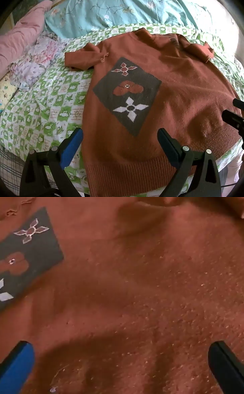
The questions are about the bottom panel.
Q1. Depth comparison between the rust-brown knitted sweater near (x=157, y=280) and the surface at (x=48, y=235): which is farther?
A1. surface at (x=48, y=235)

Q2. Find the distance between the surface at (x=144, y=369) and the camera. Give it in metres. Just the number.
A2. 0.152

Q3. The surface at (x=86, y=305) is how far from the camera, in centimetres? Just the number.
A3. 18.6

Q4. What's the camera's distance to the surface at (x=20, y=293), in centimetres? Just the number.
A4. 20.1

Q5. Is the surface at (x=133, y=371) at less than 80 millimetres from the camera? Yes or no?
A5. no

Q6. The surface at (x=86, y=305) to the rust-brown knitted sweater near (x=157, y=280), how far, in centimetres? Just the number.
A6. 7.0

